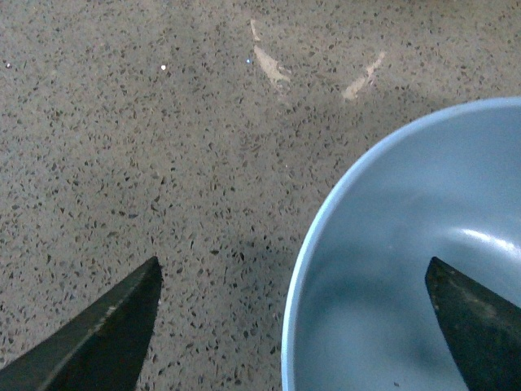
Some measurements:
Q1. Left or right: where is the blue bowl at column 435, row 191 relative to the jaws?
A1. right

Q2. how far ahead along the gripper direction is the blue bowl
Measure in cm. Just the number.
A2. 2.4

